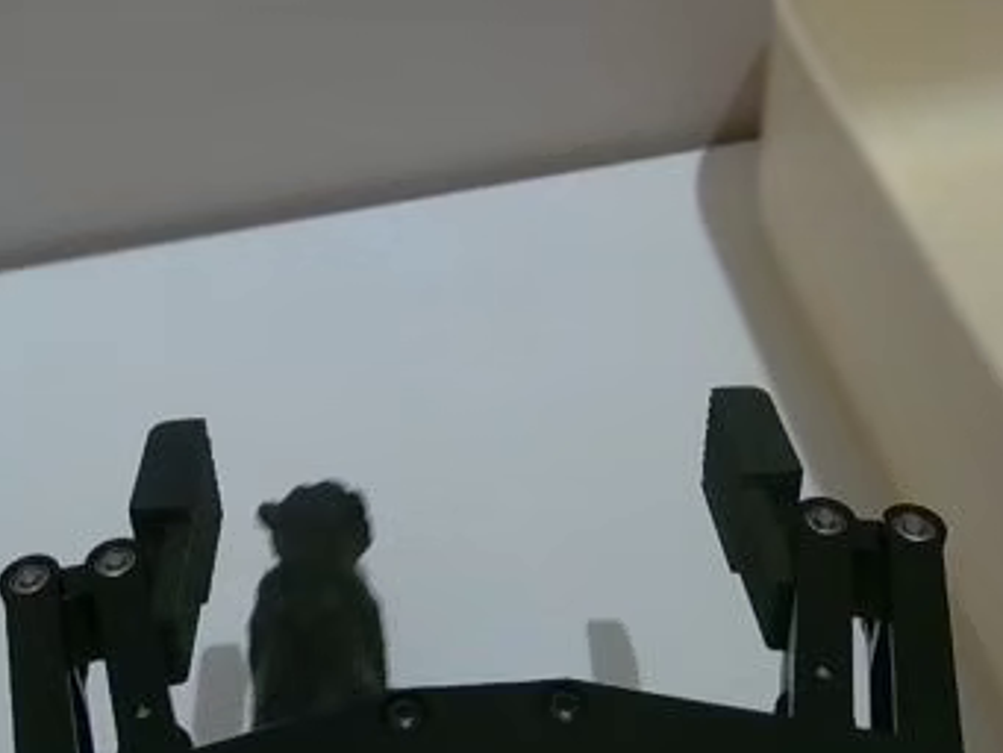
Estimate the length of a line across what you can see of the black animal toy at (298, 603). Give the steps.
Actual span: about 2.2 cm
Opposite edges: (251, 609), (374, 594)
Span in pixels = sqrt((374 - 251)^2 + (609 - 594)^2) = 124 px
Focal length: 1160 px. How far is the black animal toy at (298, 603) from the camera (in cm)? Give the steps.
Depth = focal length * actual span / span in pixels = 1160 * 2.2 / 124 = 20.6 cm
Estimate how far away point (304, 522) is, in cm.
21.6
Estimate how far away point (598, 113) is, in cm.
32.7
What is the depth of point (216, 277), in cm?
31.2
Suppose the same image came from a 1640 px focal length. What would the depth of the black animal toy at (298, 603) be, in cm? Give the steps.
Depth = focal length * actual span / span in pixels = 1640 * 2.2 / 124 = 29.1 cm
